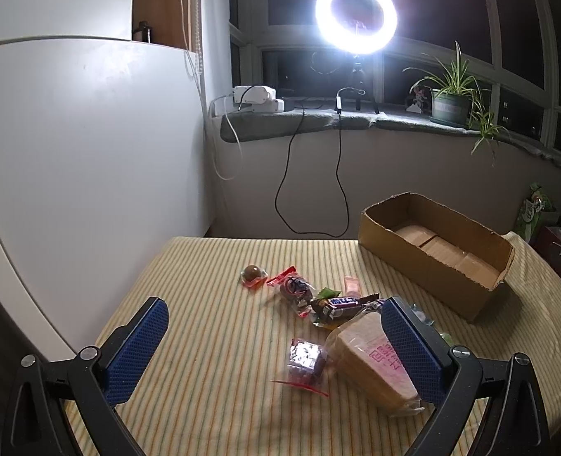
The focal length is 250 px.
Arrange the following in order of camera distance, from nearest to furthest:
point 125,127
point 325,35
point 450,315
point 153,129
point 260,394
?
point 260,394 < point 450,315 < point 125,127 < point 153,129 < point 325,35

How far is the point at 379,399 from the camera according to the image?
0.578ft

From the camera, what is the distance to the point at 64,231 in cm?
22.9

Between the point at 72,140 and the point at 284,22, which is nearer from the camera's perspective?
the point at 72,140

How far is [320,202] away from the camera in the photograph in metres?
0.737

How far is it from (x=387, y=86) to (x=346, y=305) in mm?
1356

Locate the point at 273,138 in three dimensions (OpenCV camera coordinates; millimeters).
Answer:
(-19, -242, 663)

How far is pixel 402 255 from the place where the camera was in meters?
0.347

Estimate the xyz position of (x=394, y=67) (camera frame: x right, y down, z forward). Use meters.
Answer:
(0.646, -0.892, 1.110)

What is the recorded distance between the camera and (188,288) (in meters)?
0.349

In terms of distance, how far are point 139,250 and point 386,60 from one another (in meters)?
1.459

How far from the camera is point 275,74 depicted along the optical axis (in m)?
1.247

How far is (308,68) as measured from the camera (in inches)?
47.76

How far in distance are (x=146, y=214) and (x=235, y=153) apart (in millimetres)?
346

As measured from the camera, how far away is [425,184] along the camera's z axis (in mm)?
685

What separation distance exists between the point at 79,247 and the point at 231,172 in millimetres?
511

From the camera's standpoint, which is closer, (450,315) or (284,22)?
(450,315)

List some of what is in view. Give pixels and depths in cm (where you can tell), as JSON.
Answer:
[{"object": "ring light", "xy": [356, 15]}, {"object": "round brown candy", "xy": [252, 274], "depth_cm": 36.2}, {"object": "open cardboard box", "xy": [437, 256]}, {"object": "striped tablecloth", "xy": [206, 364], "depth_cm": 24.3}, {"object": "dark chocolate bar", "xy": [342, 305], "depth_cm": 28.3}, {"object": "bagged bread loaf", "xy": [371, 359], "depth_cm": 19.6}]
